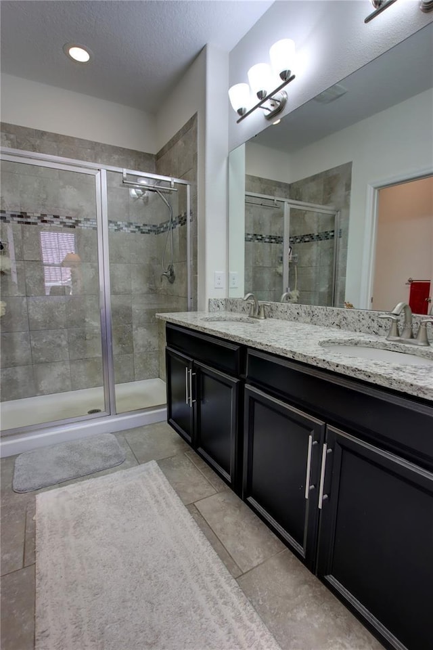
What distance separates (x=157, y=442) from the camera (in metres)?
2.15

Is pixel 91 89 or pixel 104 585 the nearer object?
pixel 104 585

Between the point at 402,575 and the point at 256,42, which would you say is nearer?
the point at 402,575

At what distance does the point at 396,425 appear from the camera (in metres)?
0.77

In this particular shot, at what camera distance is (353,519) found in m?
0.90

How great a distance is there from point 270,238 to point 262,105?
80 centimetres

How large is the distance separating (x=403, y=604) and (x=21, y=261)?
3008 millimetres

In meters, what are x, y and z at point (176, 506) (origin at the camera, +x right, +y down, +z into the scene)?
(-0.20, 0.90, 1.51)

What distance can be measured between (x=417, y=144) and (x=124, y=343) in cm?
259

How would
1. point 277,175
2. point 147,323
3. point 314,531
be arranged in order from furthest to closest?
point 147,323
point 277,175
point 314,531

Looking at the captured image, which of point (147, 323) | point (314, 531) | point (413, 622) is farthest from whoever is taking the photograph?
point (147, 323)

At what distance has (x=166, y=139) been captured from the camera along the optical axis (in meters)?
2.78

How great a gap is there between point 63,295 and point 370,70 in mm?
2585

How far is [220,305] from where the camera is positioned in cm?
240

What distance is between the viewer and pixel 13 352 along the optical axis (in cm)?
255

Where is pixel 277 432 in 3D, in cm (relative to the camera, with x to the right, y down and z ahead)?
(24, 42, 117)

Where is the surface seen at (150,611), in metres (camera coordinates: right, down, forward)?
(-0.22, 0.97, 1.03)

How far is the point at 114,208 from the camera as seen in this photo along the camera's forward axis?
262 centimetres

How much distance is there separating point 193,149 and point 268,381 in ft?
6.65

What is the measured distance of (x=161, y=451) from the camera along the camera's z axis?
6.64ft

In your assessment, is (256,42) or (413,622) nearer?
(413,622)

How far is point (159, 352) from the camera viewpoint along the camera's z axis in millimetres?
3086

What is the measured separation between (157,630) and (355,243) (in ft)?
5.64
